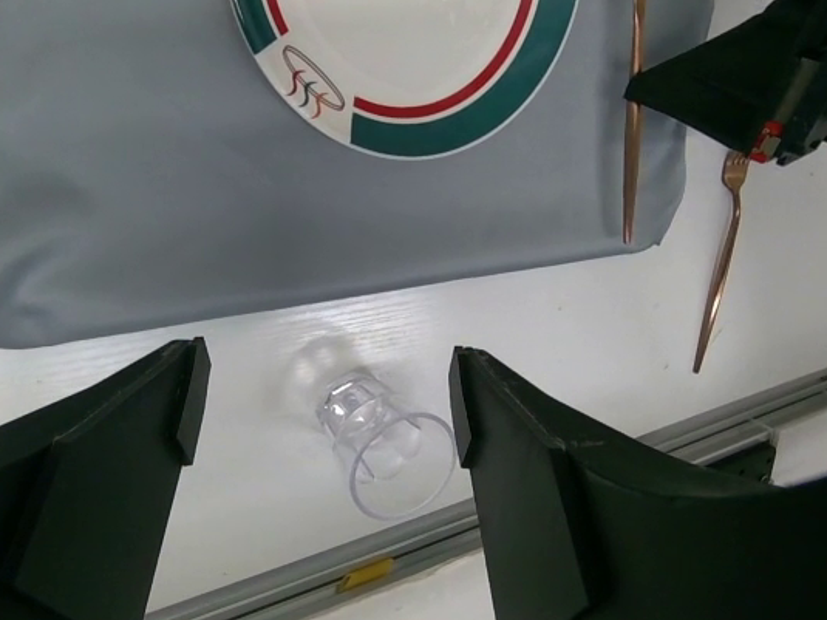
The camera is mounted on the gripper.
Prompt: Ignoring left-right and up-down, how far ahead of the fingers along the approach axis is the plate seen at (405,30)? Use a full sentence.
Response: Counting only the direction the gripper points, the plate is ahead of the jaw tips by 8.8 in.

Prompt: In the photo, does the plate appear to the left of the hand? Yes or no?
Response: No

